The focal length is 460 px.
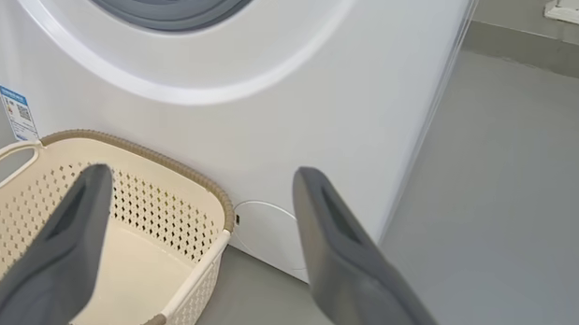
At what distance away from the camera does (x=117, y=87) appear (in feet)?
1.657

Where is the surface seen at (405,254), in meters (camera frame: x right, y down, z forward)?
(0.147, 0.118, 0.660)

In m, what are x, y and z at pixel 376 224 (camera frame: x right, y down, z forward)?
(0.080, 0.058, 0.473)

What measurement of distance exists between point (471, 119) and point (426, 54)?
62.1cm

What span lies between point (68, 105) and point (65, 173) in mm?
92

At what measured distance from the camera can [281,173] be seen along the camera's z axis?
1.588 ft

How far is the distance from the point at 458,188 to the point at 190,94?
47.6 centimetres

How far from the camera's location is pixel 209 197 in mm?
523

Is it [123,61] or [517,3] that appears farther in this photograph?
[517,3]

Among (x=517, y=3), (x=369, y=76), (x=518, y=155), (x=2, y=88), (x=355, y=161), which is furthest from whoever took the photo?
(x=517, y=3)

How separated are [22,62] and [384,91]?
1.544 ft

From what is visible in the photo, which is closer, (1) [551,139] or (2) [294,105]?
(2) [294,105]

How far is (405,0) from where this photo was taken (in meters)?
0.331

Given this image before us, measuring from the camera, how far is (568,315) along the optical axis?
0.633m

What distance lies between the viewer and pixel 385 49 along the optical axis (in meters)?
0.359

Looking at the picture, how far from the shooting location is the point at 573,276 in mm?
681

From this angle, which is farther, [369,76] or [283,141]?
[283,141]

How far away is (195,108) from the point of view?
476mm

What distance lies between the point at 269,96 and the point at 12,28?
0.370 meters

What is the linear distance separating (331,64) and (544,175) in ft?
1.926

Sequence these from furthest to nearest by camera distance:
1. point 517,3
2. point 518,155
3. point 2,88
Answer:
point 517,3, point 518,155, point 2,88

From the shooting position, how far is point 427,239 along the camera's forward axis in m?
0.691

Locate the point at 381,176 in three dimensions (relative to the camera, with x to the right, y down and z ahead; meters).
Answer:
(0.079, 0.011, 0.435)
